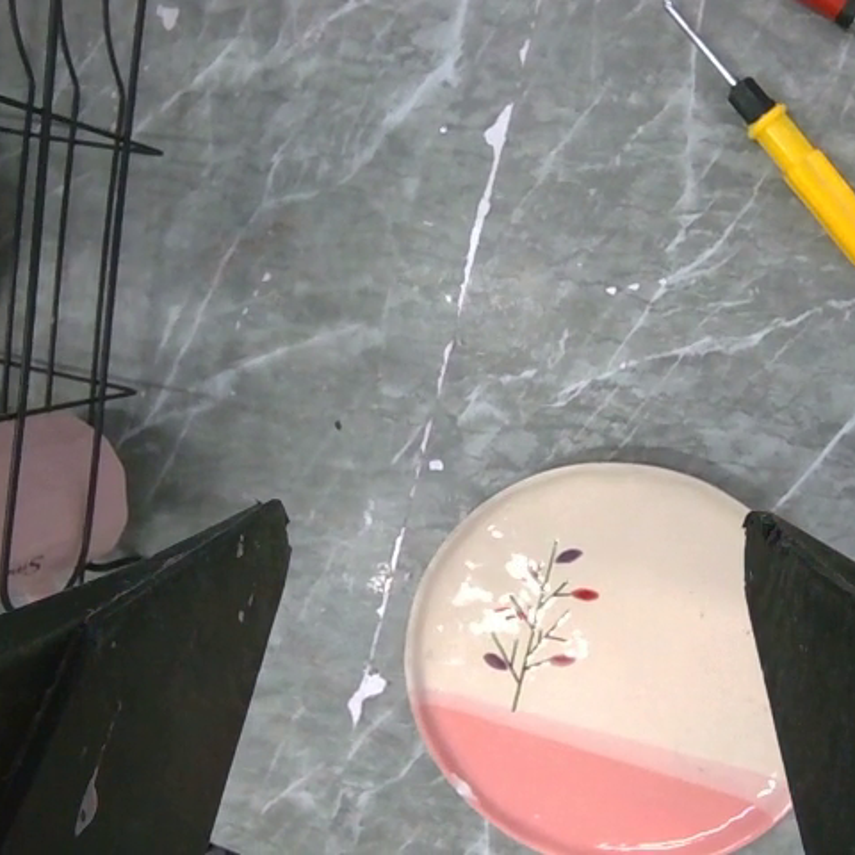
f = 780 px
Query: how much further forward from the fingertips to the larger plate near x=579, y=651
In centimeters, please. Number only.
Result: 7.9
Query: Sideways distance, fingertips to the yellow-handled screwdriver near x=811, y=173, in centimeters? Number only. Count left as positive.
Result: -12.1
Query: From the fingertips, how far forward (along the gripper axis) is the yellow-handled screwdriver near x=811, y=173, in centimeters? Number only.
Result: 21.2
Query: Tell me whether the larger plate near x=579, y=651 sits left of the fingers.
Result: no
